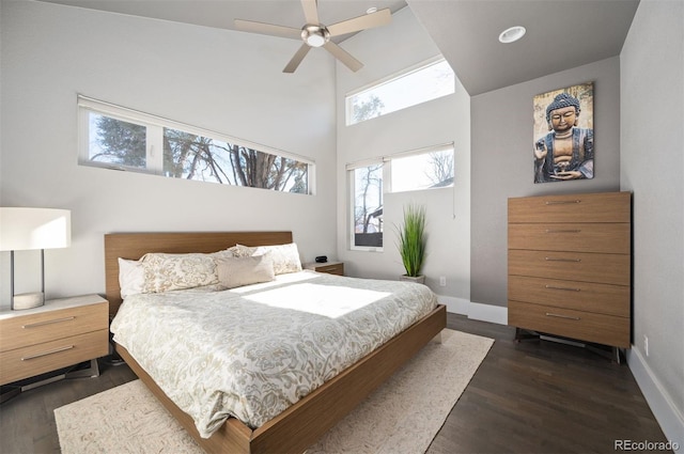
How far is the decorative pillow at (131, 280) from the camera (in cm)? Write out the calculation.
Edges: (122, 258), (123, 298)
Actual size ≈ 35.2 cm
Apparent size = √((123 − 122)² + (298 − 258)²) = 40 px
Focal length ≈ 270 px
Depth = focal length × actual size / apparent size = 270 × 35.2 / 40 = 237.6 cm
